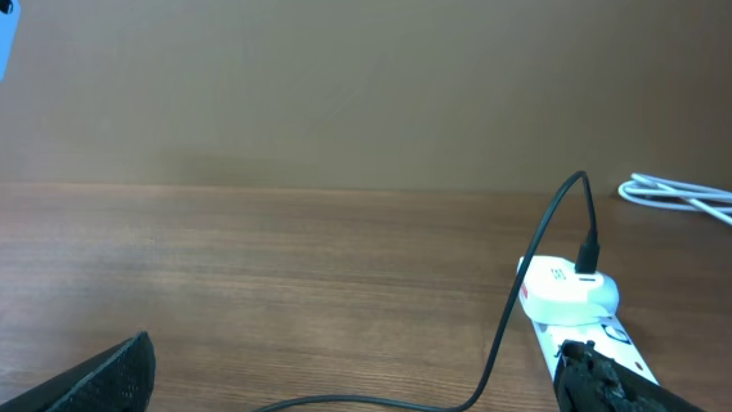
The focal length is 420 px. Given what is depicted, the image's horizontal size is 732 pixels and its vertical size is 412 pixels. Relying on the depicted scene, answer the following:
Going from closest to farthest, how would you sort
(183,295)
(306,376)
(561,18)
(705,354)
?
(306,376), (705,354), (183,295), (561,18)

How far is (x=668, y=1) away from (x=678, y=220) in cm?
27.3

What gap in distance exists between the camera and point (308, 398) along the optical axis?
30.1 centimetres

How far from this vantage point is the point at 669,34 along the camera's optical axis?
1.723 ft

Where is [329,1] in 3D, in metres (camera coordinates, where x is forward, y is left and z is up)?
(0.536, 0.047, 0.263)

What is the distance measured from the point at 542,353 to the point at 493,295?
7.9 cm

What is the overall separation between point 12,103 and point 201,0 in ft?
1.18

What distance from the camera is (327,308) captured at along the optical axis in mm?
393

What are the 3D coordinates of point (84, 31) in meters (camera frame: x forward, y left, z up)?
(0.572, 0.397, 0.245)

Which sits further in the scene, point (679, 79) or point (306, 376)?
point (679, 79)

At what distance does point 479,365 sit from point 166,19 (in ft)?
1.87

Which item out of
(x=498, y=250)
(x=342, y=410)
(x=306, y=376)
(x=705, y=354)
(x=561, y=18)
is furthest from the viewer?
(x=561, y=18)

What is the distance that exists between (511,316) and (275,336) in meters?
0.21

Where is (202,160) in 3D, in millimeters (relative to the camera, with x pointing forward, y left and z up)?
(646, 256, 71)

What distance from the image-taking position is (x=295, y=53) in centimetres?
56.7

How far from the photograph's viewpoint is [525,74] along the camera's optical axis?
0.56 meters

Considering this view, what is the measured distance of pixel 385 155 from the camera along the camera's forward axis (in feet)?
2.04

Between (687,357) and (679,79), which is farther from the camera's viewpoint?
(679,79)

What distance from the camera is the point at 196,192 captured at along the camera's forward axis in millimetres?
640

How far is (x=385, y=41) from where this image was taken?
1.813 ft

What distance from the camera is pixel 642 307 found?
0.39 m

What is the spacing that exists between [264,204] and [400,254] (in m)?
0.23

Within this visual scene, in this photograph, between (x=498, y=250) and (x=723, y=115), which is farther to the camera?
(x=723, y=115)
